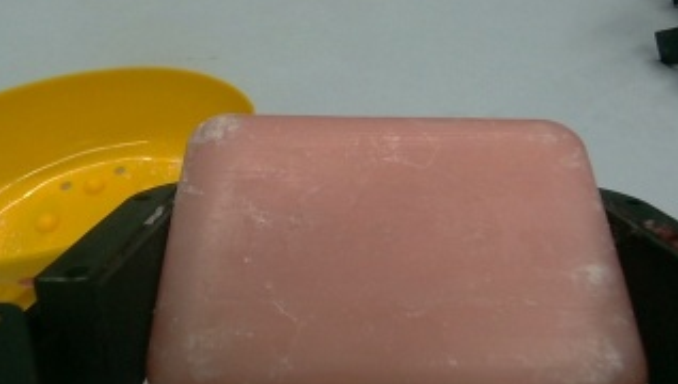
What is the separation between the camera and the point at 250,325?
6.9 cm

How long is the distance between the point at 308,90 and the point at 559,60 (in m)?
0.16

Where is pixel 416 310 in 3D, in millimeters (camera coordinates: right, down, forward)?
(12, 18, 70)

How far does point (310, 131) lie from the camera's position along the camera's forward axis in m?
0.08

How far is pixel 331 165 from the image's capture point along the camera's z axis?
8.0 cm

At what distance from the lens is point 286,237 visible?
74 mm

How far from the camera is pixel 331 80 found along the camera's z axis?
26.3cm

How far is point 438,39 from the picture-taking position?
11.56 inches

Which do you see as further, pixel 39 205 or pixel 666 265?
pixel 39 205

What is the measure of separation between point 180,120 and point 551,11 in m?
0.27

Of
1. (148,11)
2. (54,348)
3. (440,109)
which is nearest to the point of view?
(54,348)

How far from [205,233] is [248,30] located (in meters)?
0.23

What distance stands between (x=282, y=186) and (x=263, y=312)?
0.069ft

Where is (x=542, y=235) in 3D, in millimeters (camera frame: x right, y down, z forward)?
(33, 7, 75)

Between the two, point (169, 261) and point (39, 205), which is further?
point (39, 205)

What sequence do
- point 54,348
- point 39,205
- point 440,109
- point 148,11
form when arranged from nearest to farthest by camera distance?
point 54,348
point 39,205
point 440,109
point 148,11

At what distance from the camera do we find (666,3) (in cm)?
34.8

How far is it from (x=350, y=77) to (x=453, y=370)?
219 mm

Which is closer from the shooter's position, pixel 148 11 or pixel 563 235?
pixel 563 235

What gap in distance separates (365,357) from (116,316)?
0.04 m

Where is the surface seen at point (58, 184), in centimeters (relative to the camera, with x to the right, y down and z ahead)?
(-10.9, -0.3, 17.7)

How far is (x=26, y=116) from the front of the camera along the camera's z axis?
0.549ft

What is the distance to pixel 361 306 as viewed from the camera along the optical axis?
0.07 meters
